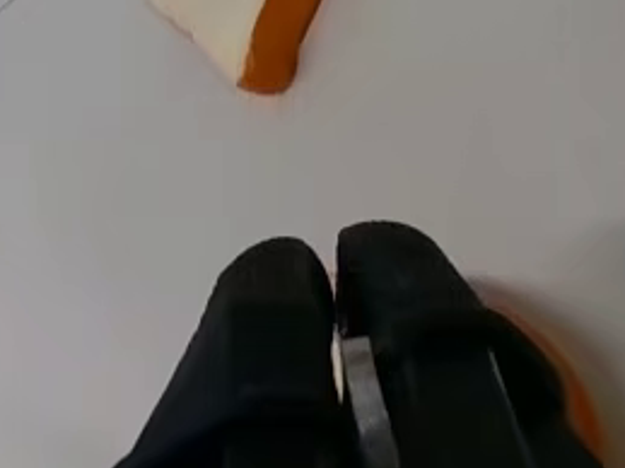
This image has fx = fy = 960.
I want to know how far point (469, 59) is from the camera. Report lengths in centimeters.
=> 16.4 cm
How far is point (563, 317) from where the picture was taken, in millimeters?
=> 133 mm
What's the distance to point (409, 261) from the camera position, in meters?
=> 0.084 m
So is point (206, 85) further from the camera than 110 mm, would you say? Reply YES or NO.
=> YES
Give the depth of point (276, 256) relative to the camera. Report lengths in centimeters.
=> 8.6 cm
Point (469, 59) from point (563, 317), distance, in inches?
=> 2.0 in
